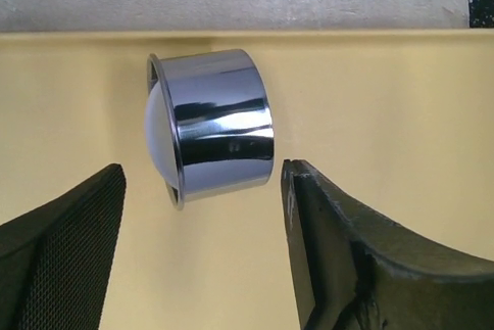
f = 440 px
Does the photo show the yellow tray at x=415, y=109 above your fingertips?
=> Yes.
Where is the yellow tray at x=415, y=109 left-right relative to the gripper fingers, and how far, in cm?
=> Probably 10.6 cm right.
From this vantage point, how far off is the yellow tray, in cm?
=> Around 22.5 cm.
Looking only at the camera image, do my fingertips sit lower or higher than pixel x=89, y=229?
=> In the camera image, the fingertips appear higher than pixel x=89, y=229.
